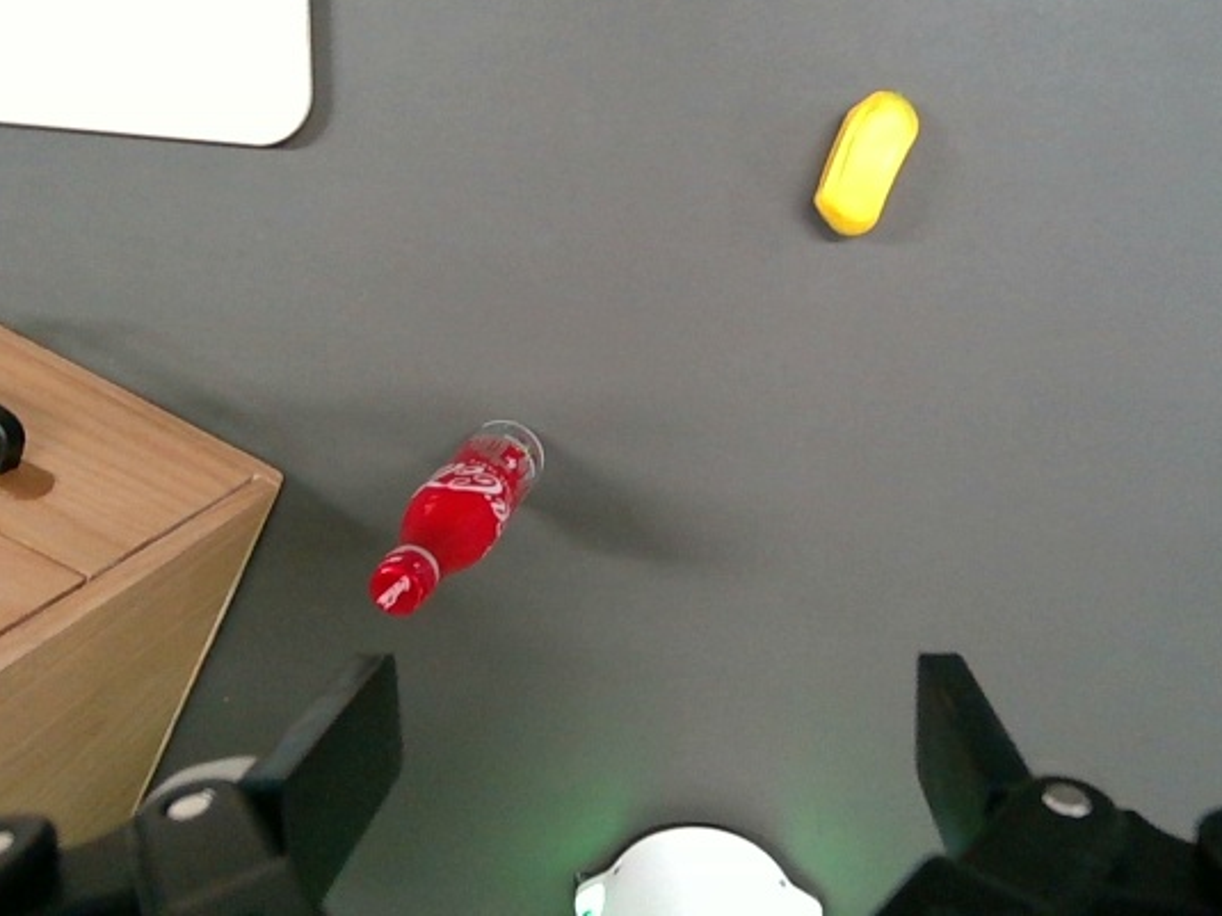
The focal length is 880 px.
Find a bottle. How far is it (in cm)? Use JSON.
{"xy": [455, 515], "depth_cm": 46.8}
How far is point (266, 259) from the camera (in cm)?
56.2
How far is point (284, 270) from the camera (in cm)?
56.4
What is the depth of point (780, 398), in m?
0.568
